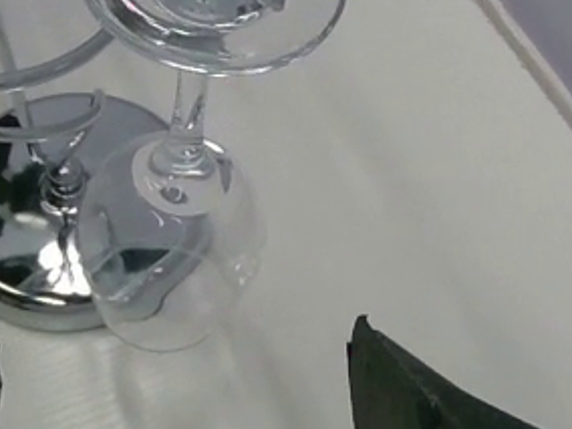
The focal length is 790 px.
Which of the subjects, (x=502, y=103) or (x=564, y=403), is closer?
(x=564, y=403)

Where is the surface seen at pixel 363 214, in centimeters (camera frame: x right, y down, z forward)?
(4.3, 0.0, 45.0)

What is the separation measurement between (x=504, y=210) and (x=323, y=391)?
0.155 meters

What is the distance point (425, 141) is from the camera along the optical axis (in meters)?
0.484

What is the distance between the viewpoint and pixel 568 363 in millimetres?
413

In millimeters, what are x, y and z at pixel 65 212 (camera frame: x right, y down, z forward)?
(-116, -1, 408)

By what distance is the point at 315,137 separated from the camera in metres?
0.477

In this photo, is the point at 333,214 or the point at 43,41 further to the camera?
the point at 43,41

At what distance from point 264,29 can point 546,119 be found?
0.347 m

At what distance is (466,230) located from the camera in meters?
0.452

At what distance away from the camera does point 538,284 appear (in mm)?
437

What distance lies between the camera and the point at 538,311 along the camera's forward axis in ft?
1.403

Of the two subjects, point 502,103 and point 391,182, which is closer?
point 391,182

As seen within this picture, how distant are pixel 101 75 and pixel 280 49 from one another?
0.317 m

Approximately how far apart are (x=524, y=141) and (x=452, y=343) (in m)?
0.147

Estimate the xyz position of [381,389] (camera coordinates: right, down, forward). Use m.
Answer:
(0.015, 0.028, 0.127)

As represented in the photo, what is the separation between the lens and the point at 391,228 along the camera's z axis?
44.7 centimetres

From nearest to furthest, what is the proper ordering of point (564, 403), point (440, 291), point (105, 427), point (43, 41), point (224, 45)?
point (224, 45), point (105, 427), point (564, 403), point (440, 291), point (43, 41)

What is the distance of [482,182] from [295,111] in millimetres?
117

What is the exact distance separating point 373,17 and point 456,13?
0.186 feet

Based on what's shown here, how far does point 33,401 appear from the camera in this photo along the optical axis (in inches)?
14.56

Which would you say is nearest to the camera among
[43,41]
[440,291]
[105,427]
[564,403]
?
[105,427]

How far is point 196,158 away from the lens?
0.901 ft
